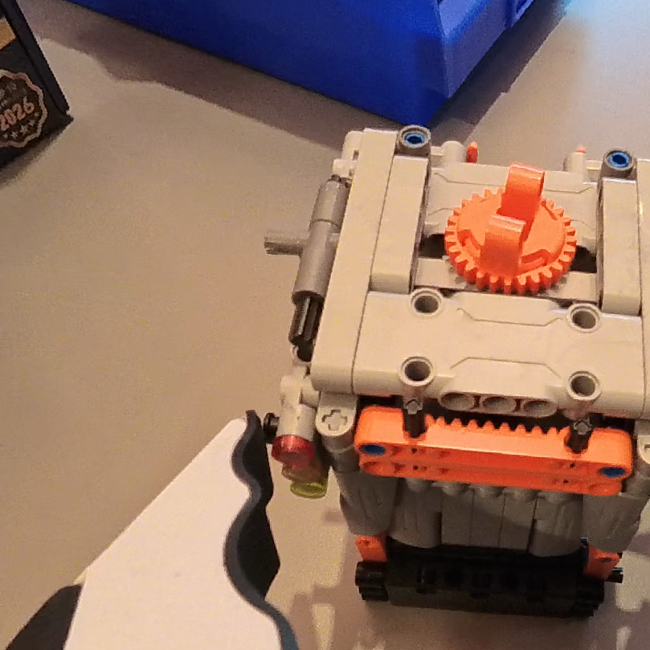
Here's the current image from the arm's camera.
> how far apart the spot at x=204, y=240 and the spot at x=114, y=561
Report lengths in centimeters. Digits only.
22.4
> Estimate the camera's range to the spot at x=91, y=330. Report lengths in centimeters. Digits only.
28.6
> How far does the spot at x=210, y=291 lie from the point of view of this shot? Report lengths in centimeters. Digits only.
29.1
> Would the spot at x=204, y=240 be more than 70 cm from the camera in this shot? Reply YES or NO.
NO
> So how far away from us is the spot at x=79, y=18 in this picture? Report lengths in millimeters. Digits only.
421
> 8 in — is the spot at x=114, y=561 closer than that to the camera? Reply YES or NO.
YES
